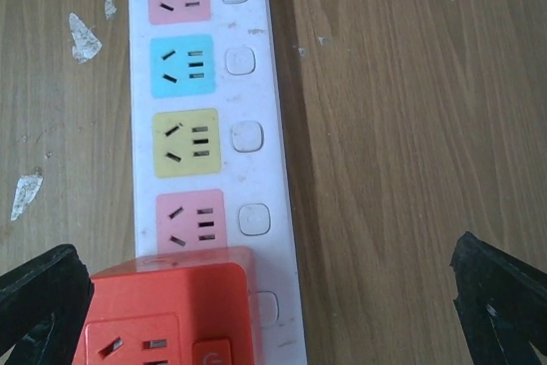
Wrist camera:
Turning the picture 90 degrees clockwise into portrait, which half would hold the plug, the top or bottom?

top

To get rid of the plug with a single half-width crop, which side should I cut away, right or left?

left

